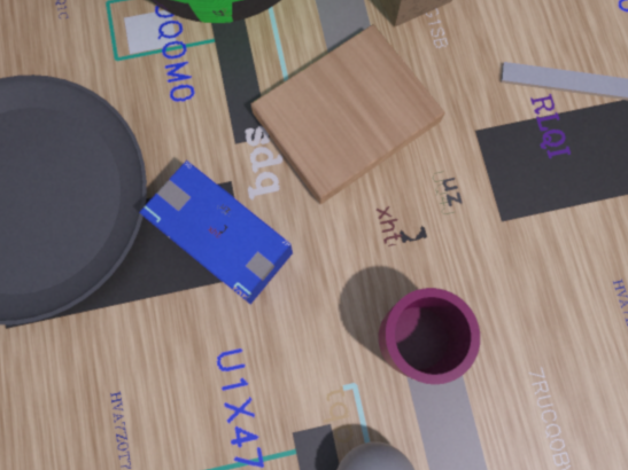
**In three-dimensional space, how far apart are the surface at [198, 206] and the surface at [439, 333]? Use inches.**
About 5.5 in.

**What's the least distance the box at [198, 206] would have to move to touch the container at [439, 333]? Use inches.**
About 2.3 in.

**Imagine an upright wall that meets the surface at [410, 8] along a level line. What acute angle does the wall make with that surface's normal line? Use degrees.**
About 90°.

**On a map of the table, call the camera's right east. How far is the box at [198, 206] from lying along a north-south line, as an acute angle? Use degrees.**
About 51°.

